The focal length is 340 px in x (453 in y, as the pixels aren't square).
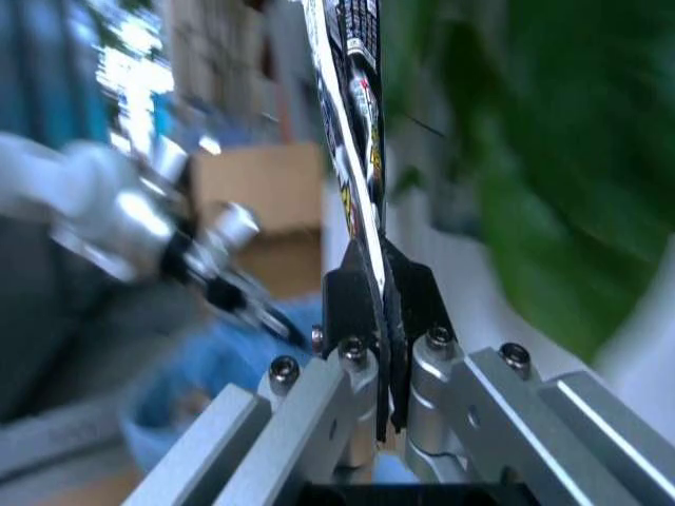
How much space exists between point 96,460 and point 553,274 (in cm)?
103.8

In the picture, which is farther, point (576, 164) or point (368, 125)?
point (576, 164)

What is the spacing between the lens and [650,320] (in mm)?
256

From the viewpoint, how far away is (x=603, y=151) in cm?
25.4

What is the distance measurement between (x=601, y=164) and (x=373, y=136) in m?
0.23

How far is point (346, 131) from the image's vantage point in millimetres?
129

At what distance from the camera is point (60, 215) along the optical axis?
424 millimetres

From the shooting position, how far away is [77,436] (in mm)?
823

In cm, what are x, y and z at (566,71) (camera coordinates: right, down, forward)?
(18.9, -11.3, 27.7)

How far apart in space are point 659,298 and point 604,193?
67 mm

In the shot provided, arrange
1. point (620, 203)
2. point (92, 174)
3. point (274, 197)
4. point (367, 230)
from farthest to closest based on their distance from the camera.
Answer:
1. point (274, 197)
2. point (92, 174)
3. point (620, 203)
4. point (367, 230)

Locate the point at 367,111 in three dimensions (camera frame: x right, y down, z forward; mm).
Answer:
(12, -42, 131)

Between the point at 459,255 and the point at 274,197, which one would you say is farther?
the point at 274,197

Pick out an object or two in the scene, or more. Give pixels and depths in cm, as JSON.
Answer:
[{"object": "wrapper", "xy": [363, 148], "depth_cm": 13.0}]

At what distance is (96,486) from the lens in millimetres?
782

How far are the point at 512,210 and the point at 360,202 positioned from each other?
244 mm

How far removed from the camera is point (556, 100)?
11.22 inches

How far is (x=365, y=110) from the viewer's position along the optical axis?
13.1 centimetres
